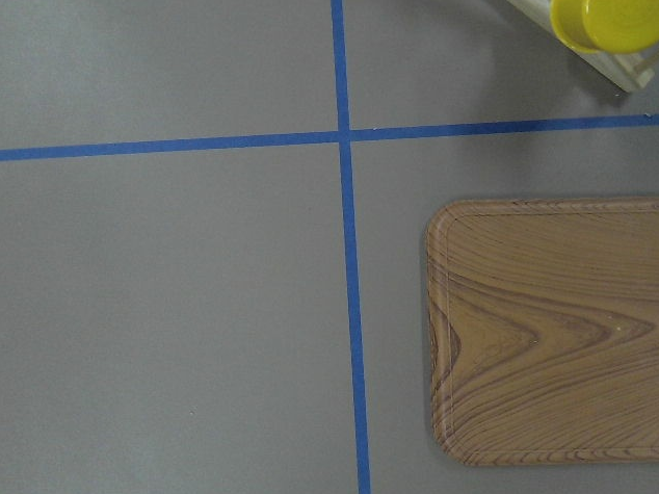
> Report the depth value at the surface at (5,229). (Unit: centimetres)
approx. 42.1 centimetres
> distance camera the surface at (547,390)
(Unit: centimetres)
approx. 39.1 centimetres
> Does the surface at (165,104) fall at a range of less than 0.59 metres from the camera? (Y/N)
Y
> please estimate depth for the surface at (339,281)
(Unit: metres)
approx. 0.414 metres
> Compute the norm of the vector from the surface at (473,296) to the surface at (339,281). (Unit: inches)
approx. 4.4 inches
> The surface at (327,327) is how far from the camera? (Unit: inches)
approx. 16.2 inches
